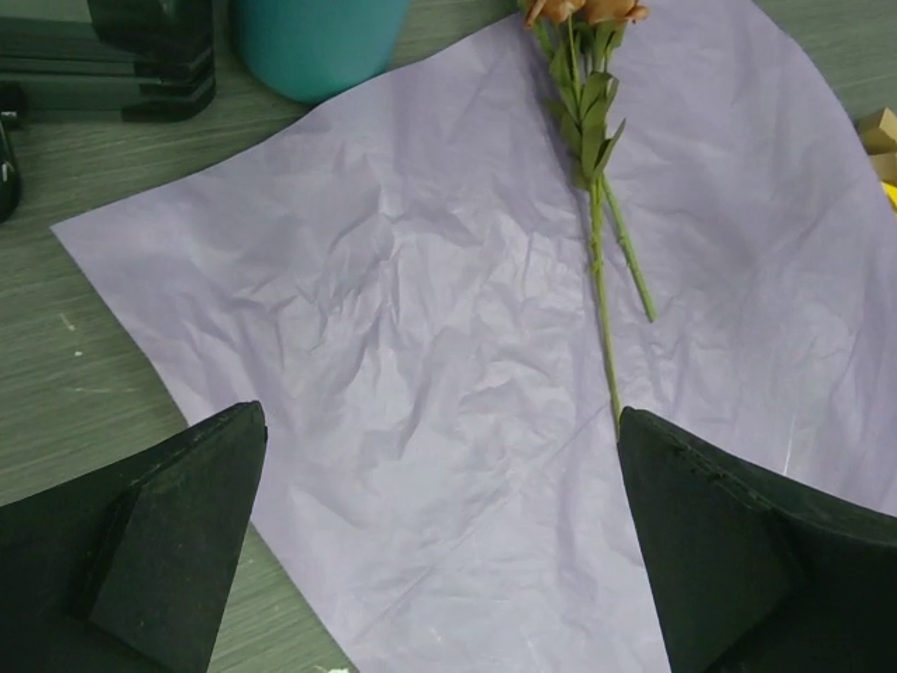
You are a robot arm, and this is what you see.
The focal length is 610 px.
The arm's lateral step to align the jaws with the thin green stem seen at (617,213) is 12.8 cm to the right.
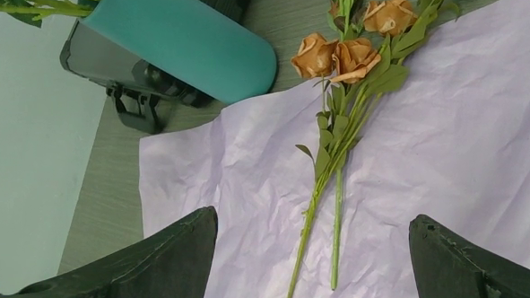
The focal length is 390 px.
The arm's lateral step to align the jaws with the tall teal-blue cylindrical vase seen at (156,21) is 15.9 cm to the left.
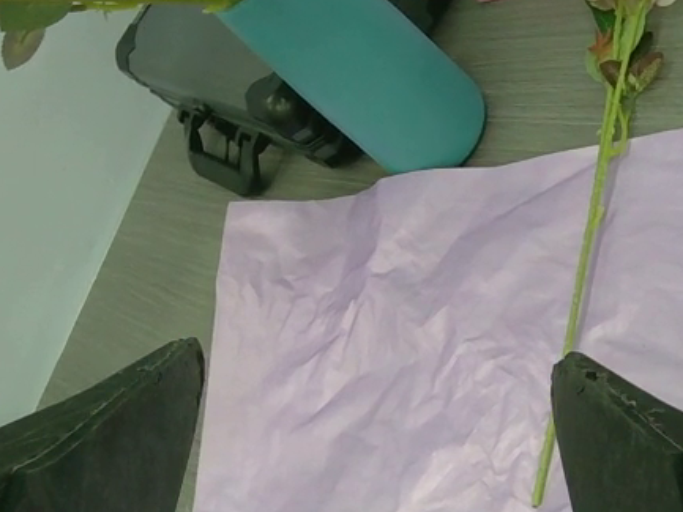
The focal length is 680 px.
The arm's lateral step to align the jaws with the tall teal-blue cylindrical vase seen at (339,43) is 2.9 cm to the left.
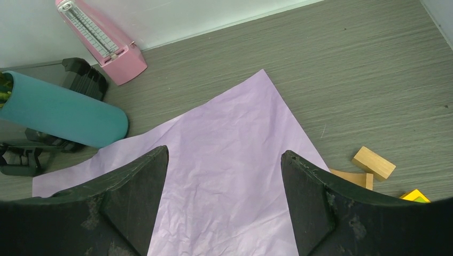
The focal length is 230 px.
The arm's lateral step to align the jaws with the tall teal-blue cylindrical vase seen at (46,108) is 29.4 cm to the left.
